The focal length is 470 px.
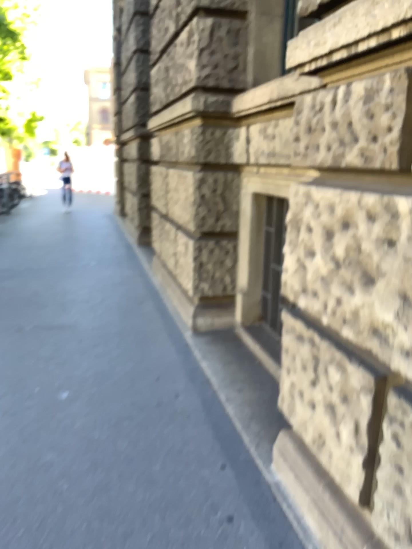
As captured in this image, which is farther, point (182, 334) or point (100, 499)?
point (182, 334)

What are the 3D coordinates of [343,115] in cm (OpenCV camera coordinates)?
(41, -47, 139)

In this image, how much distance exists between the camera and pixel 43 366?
10.3 ft

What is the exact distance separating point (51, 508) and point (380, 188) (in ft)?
5.64

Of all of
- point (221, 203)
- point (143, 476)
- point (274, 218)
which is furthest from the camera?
point (221, 203)

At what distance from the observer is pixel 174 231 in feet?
13.7

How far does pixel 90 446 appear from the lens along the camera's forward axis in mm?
2273

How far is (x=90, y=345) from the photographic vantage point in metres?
3.51

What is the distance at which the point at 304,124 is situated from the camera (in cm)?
163

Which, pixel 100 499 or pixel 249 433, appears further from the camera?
pixel 249 433

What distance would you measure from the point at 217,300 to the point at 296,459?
1935mm

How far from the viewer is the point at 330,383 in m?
1.54

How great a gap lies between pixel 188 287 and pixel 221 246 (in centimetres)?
43

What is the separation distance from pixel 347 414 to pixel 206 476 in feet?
2.89

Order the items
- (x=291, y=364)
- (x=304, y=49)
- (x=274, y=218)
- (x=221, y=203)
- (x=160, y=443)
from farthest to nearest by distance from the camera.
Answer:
1. (x=221, y=203)
2. (x=274, y=218)
3. (x=160, y=443)
4. (x=291, y=364)
5. (x=304, y=49)

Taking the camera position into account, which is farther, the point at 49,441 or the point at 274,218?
the point at 274,218

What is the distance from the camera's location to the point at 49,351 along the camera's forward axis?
3.39 meters

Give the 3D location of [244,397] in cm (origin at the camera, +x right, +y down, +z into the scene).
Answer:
(22, 72, 269)

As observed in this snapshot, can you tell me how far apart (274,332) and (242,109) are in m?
1.53

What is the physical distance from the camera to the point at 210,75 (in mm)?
3242

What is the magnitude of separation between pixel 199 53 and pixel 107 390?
7.61 feet

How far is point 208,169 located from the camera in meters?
3.39

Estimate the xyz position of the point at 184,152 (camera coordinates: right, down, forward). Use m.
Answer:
(-0.18, -0.98, 3.81)
